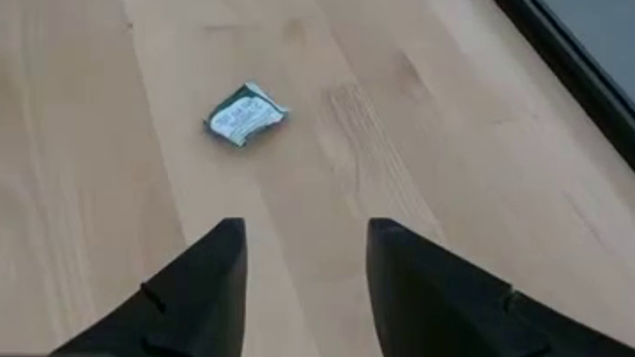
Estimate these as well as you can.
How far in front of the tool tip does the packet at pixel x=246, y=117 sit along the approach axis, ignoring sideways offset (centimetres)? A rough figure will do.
about 23 cm
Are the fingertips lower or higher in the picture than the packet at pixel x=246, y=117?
lower
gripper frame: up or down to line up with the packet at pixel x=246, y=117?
down
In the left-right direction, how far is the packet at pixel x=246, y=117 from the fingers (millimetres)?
14 mm left
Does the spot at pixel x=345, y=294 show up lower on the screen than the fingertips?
yes
